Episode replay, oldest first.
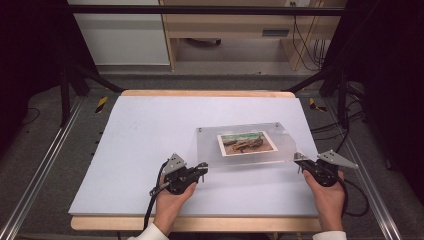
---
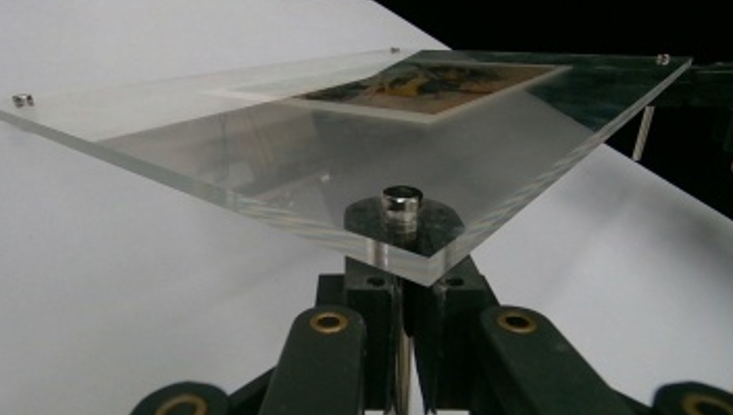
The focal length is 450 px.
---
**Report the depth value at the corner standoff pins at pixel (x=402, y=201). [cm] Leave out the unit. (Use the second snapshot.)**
8.7

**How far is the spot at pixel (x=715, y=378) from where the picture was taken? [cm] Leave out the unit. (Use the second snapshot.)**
22.2

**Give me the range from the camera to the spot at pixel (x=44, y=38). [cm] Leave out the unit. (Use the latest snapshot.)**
27.9

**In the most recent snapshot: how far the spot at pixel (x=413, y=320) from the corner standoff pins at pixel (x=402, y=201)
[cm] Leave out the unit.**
2.4

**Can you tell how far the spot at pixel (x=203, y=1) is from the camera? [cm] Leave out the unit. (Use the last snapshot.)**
40.7

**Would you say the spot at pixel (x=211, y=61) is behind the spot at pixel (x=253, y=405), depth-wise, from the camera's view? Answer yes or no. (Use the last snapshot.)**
yes

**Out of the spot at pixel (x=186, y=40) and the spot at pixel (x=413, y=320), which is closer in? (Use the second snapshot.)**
spot at pixel (x=413, y=320)

